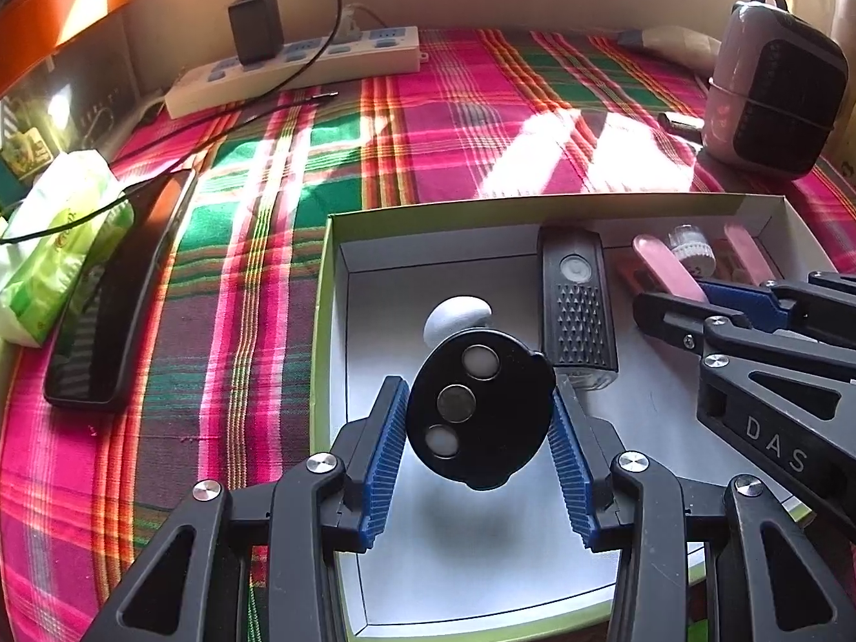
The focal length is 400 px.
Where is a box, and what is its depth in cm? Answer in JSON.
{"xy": [463, 570], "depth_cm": 10.2}
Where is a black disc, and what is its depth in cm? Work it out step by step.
Pixel: (481, 401)
Edges: (415, 377), (544, 438)
Apparent size = sqrt((544 - 415)^2 + (438 - 377)^2) = 143 px
True size ≈ 4.1 cm
Depth = focal length * true size / apparent size = 400 * 4.1 / 143 = 11.5 cm
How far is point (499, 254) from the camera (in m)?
0.17
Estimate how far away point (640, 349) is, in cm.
15.3
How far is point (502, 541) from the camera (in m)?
0.11
